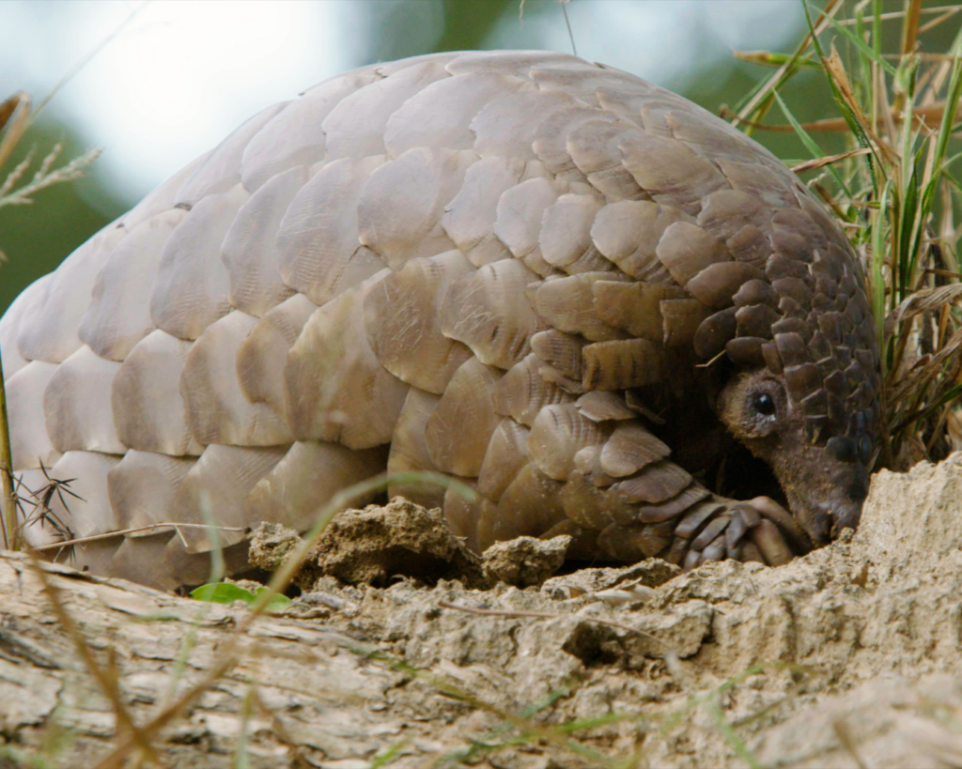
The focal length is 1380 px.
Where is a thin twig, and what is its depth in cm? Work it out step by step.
Pixel: (134, 530)
Edge pixels: (31, 548), (244, 529)
Apparent size = sqrt((244 - 31)^2 + (548 - 529)^2) = 214 px
Actual size: about 7.6 cm
Distance from the camera = focal length * actual size / apparent size = 1380 * 7.6 / 214 = 49.0 cm
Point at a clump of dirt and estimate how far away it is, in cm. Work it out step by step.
Pixel: (375, 549)
Edge pixels: (252, 547), (479, 559)
Apparent size = sqrt((479 - 252)^2 + (559 - 547)^2) = 227 px
Actual size: about 7.5 cm
Distance from the camera = focal length * actual size / apparent size = 1380 * 7.5 / 227 = 45.6 cm
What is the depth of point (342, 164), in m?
0.542
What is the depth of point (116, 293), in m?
0.586
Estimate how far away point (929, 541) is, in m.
0.427
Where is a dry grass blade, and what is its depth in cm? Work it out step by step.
Pixel: (93, 665)
Edge pixels: (32, 556), (155, 761)
Apparent size = sqrt((155 - 32)^2 + (761 - 556)^2) = 239 px
Actual size: about 5.3 cm
Distance from the camera = focal length * actual size / apparent size = 1380 * 5.3 / 239 = 30.6 cm
